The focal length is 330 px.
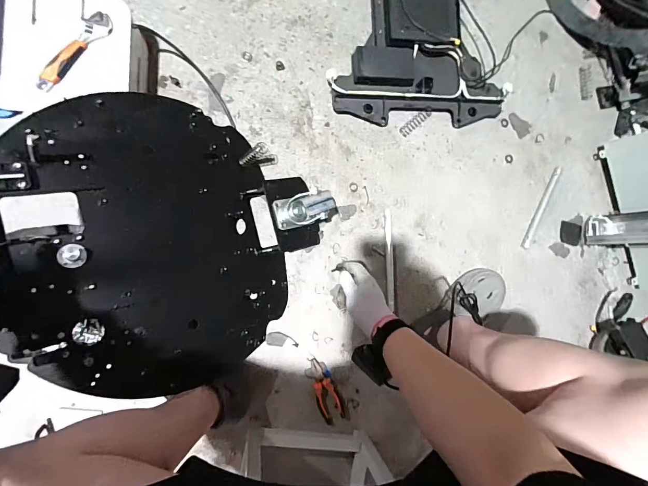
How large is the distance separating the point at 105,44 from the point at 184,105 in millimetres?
168

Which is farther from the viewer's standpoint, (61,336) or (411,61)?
(411,61)

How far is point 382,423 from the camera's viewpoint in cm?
84.2

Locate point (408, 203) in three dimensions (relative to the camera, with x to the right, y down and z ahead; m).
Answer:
(0.219, -0.102, 0.863)

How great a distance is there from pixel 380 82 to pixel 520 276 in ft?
2.059

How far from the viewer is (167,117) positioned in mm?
657

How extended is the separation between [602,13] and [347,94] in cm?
79.1

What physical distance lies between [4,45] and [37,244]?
0.390 m

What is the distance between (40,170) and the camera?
544 millimetres

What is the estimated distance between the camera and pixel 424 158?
871mm

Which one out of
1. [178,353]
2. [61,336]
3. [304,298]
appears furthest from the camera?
[304,298]

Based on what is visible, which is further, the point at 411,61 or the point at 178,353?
the point at 411,61

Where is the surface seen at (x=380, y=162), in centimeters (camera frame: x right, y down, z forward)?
(14.3, -20.6, 85.2)

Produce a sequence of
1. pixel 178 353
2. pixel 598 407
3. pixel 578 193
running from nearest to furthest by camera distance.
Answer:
pixel 598 407, pixel 178 353, pixel 578 193

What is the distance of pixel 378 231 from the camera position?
0.846 m

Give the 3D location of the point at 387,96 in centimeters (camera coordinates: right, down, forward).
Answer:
(15.6, -36.0, 82.2)

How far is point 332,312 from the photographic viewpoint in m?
0.816

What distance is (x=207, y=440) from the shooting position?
0.746m

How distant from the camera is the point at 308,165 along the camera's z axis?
0.817 m

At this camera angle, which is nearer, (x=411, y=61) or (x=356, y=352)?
(x=356, y=352)

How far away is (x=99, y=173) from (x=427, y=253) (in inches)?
29.10

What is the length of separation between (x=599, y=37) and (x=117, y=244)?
4.287 ft

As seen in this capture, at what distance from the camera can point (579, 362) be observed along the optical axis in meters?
0.441
